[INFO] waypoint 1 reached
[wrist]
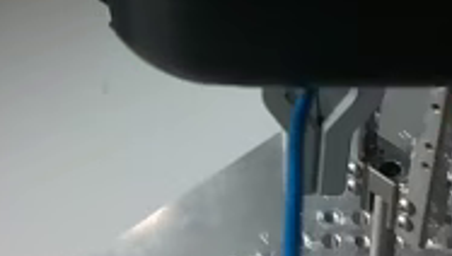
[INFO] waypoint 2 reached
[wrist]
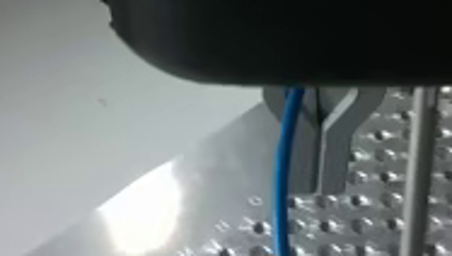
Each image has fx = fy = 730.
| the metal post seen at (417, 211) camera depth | 0.8ft |
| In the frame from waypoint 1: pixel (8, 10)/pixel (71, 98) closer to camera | Pixel (71, 98) |
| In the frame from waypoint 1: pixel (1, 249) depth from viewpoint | 4.2ft |
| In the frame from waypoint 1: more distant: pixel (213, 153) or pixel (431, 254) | Pixel (213, 153) |
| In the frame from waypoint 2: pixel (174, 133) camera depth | 4.8ft |
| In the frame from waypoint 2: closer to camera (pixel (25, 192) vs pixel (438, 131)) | Pixel (438, 131) |
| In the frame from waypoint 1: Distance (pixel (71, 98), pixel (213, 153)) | 1.2ft |
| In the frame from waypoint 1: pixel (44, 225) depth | 4.3ft |
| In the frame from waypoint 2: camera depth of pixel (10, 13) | 6.2ft |
